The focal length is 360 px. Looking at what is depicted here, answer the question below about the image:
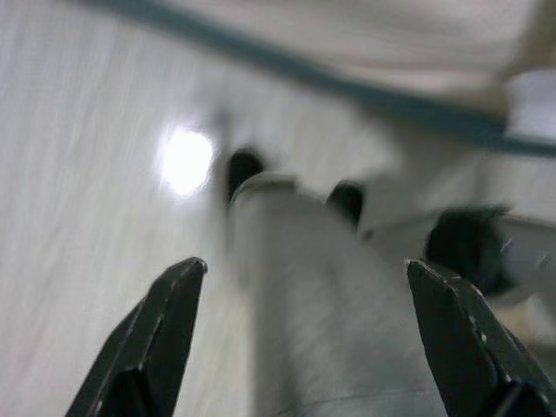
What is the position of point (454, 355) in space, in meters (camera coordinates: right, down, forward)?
(0.042, 0.035, 0.082)

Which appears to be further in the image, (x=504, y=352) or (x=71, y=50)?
(x=71, y=50)

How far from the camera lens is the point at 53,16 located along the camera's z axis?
0.52 m

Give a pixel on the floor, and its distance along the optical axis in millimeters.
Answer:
[78, 156], 565 millimeters

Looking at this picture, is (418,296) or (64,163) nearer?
(418,296)

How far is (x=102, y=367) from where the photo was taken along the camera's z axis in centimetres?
6.7

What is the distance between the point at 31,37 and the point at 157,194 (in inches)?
11.50

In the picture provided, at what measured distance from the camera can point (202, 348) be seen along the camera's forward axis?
65.3 centimetres

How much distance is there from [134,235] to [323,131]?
1.226 ft

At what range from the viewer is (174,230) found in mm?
610

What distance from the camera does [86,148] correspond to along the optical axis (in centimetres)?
56.6

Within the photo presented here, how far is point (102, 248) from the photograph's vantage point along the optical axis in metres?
0.59

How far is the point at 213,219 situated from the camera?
2.040ft

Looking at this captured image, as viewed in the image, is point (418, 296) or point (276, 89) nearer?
point (418, 296)

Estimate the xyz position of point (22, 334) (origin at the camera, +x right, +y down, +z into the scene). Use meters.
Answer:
(-0.437, 0.215, 0.599)

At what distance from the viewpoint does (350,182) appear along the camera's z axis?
65.4 cm

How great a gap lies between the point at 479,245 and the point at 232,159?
401 millimetres

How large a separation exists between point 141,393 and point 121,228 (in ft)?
1.90
